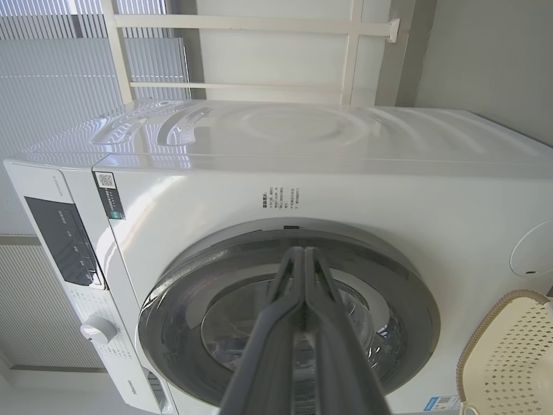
Operator: As seen in the photo, which lies farther from the camera: the point at [533, 184] or the point at [229, 339]?
Robot: The point at [229, 339].
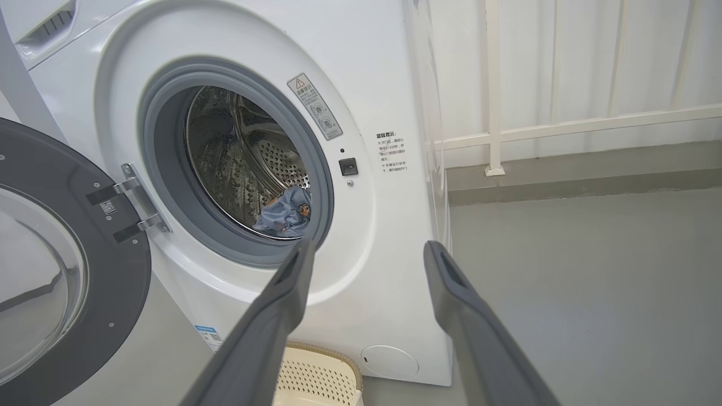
Operator: As seen in the photo, which lies farther from the camera: the point at [328, 219] or the point at [503, 96]?
Robot: The point at [503, 96].
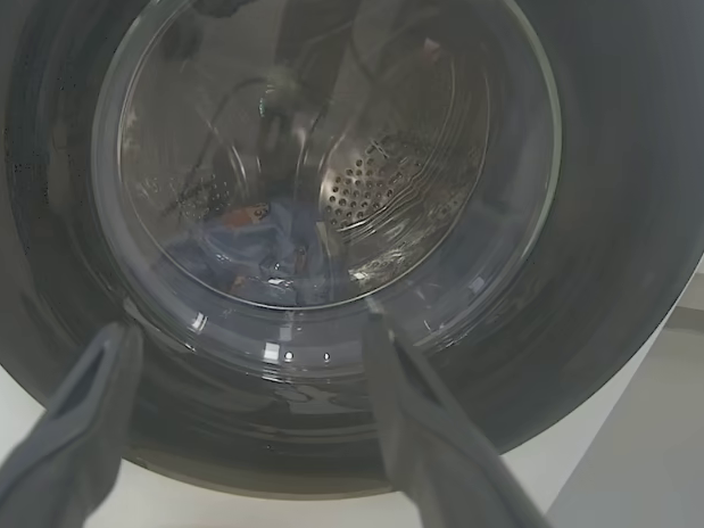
Operator: As seen in the photo, which lies farther from the camera: the point at [664, 415] or the point at [122, 44]?
Robot: The point at [664, 415].
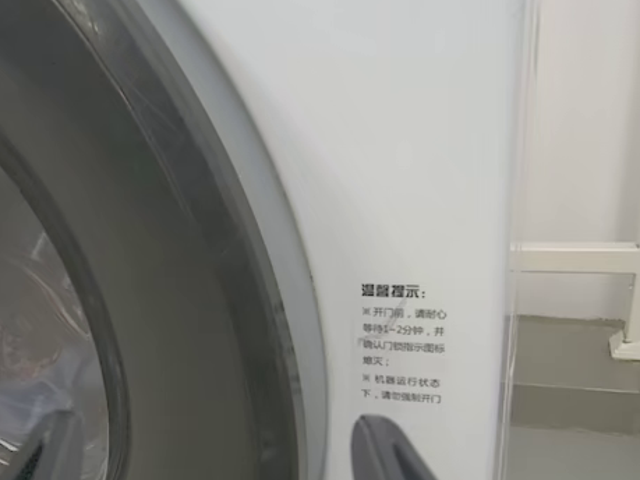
Operator: As seen in the photo, which lies farther from the camera: the point at [335, 225] or the point at [625, 193]?
Robot: The point at [625, 193].
